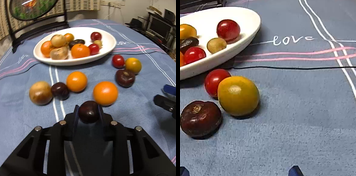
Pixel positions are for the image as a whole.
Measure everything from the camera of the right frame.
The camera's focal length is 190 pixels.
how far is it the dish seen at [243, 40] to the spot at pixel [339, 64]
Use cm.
12.7 centimetres
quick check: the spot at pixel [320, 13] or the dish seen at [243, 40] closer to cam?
the dish seen at [243, 40]
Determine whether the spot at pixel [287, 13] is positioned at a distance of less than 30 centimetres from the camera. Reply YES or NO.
NO
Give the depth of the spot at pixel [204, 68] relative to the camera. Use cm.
21.7 centimetres
